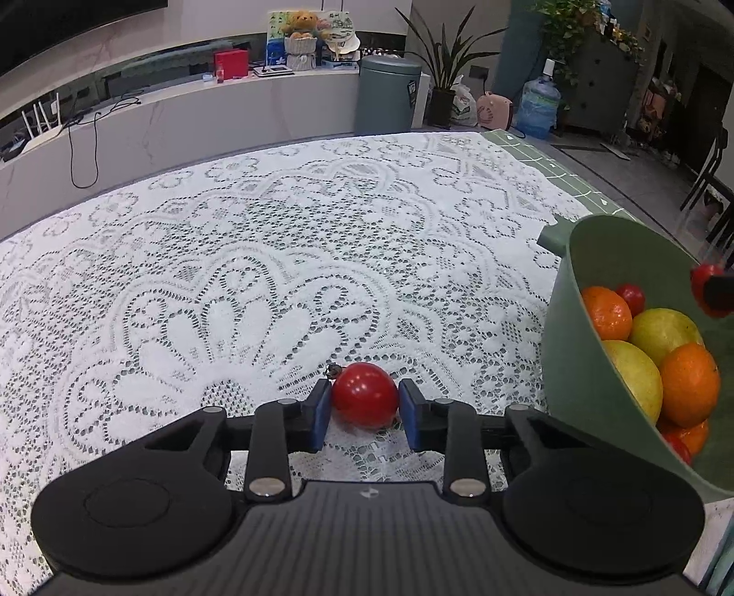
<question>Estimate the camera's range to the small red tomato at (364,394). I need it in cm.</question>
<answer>14.9 cm</answer>
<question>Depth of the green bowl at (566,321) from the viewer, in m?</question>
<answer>0.131 m</answer>
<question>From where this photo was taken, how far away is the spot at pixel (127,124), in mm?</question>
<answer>912 mm</answer>
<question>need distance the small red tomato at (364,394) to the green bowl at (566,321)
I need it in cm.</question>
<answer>9.6 cm</answer>
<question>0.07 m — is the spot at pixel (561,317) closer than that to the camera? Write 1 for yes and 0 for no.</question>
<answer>0</answer>
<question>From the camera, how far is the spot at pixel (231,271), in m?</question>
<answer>0.226 m</answer>
